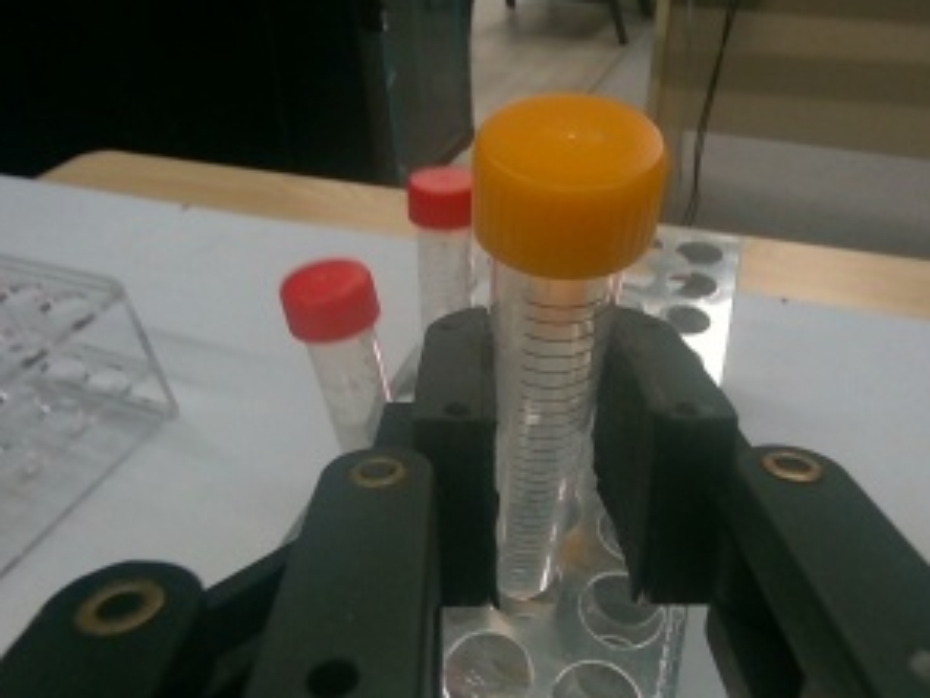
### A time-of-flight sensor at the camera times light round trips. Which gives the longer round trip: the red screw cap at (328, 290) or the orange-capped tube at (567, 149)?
the red screw cap

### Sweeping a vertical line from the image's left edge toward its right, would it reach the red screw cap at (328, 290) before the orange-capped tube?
yes

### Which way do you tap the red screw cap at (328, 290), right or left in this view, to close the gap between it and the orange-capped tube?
right

